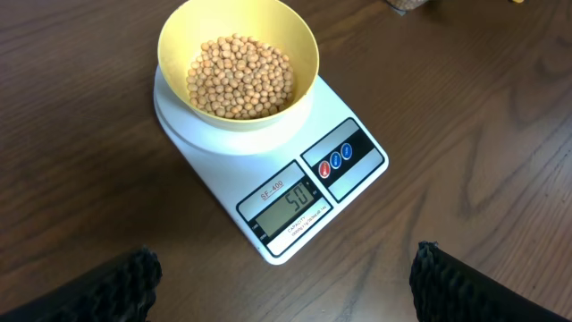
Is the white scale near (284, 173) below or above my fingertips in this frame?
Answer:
above
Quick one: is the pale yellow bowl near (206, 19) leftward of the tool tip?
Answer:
yes
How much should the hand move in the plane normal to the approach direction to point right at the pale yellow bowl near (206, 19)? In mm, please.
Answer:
left 70 millimetres, up 73 millimetres
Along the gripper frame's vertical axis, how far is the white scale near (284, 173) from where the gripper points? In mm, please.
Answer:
down 50 millimetres
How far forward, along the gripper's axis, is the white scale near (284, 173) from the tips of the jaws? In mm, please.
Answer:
156 millimetres
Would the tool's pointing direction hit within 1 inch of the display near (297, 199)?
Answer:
no
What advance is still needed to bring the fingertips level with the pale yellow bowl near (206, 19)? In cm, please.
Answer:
20.1 centimetres
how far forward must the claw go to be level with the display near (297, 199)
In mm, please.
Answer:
143 millimetres
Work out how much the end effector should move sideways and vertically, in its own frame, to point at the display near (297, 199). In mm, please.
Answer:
right 8 millimetres, down 69 millimetres
